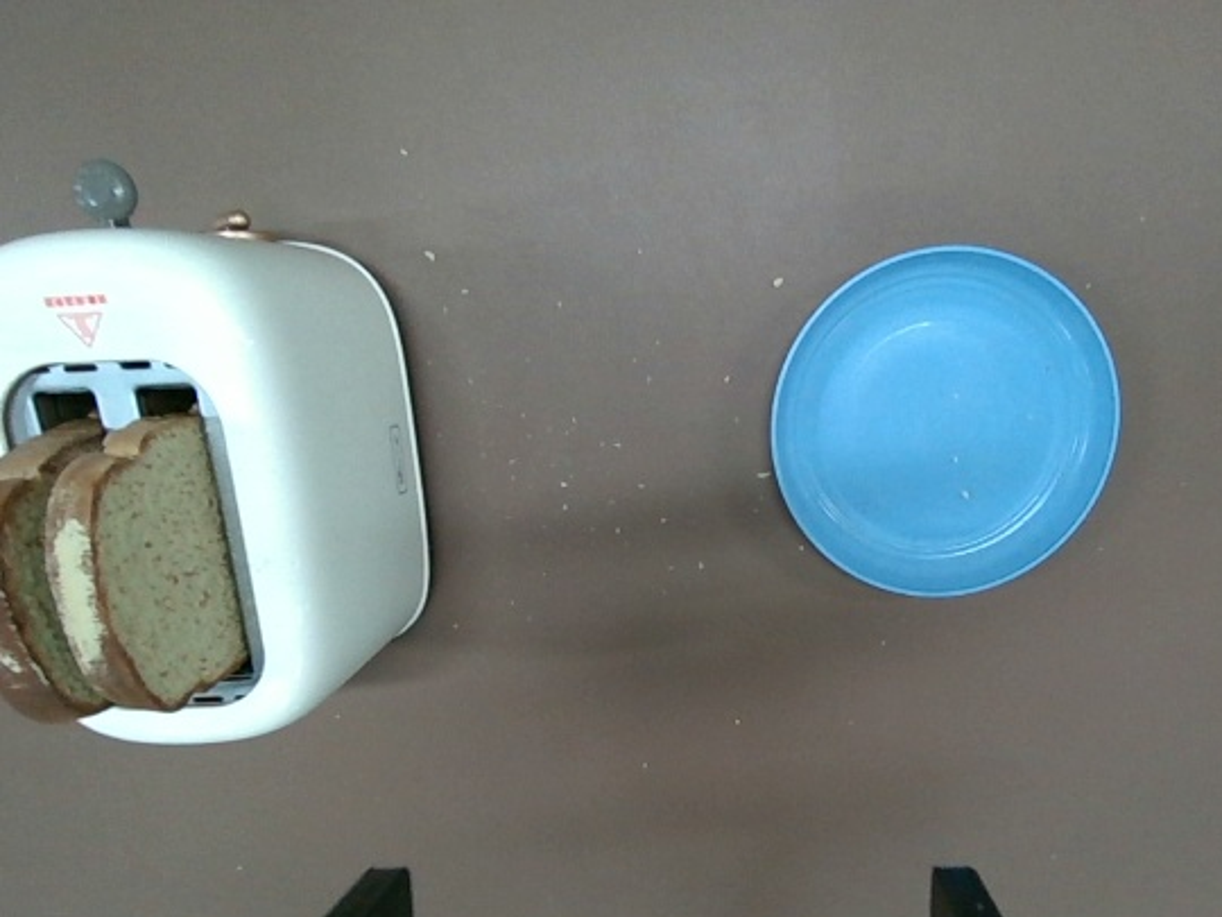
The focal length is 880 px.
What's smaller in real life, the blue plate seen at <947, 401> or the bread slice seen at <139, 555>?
the bread slice

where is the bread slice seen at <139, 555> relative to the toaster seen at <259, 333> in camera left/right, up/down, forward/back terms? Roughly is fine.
left by 3 centimetres; down by 9 centimetres; back by 3 centimetres

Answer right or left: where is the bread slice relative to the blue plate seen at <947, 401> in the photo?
left

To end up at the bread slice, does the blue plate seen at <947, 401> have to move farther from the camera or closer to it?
closer

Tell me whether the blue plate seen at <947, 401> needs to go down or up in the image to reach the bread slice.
down

